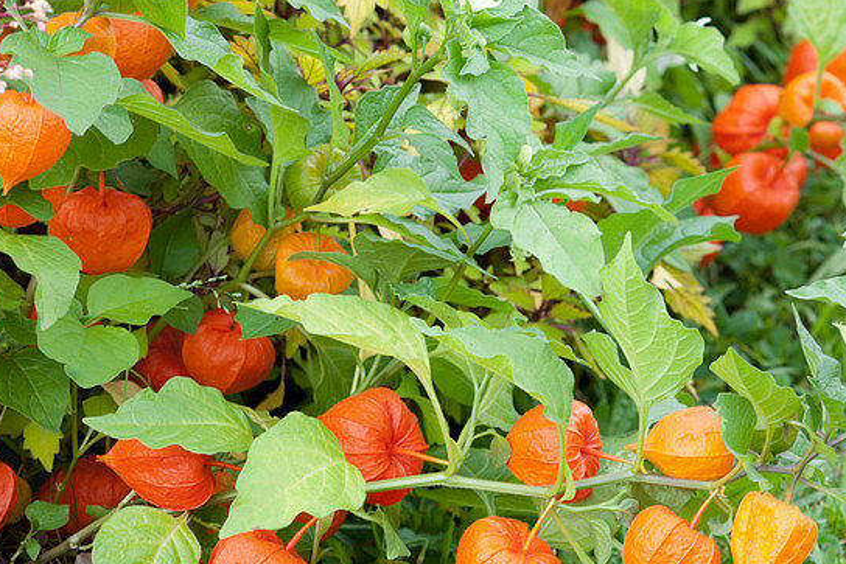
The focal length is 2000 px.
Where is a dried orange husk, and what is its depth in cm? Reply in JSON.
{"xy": [378, 438], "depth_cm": 94.6}
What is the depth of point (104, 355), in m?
0.922
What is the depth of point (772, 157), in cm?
131.7
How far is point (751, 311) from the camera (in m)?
1.398
